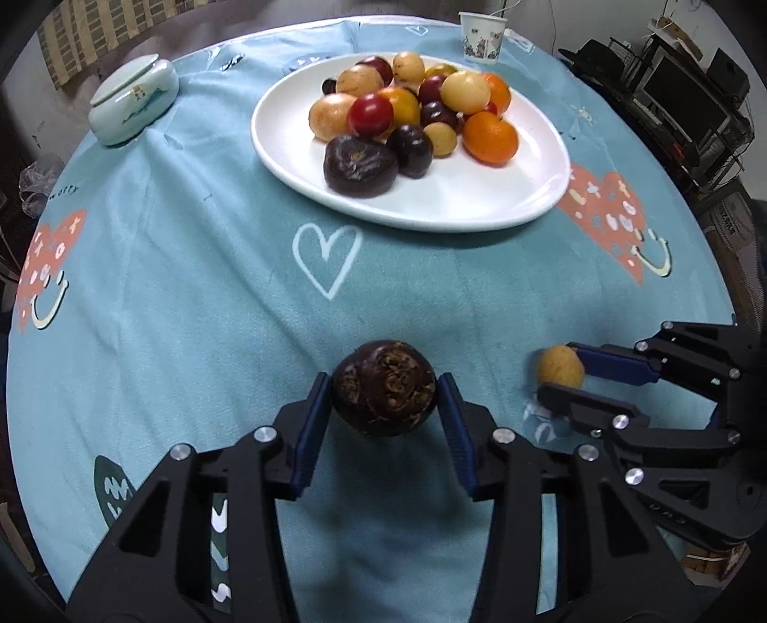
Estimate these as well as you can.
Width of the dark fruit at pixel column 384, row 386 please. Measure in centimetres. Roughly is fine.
Looks like 4 centimeters.
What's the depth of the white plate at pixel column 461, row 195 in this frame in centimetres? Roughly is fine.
Close to 19 centimeters.
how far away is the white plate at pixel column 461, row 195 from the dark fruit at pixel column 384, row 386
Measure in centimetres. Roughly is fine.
Looks like 14 centimeters.
